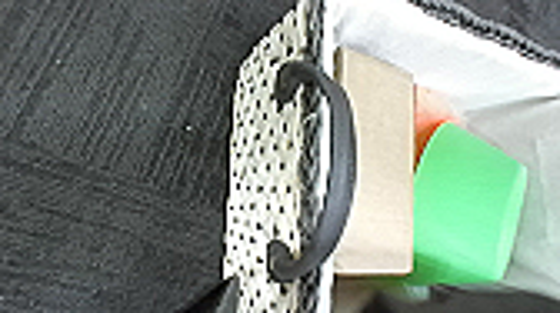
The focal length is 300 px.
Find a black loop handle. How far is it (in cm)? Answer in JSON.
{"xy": [288, 268], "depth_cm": 18.6}
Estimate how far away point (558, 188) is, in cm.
36.3
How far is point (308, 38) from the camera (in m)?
0.211
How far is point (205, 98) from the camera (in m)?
0.340
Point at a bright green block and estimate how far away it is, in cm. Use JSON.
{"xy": [468, 178], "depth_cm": 30.6}
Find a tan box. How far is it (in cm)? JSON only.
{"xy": [375, 251], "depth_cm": 22.7}
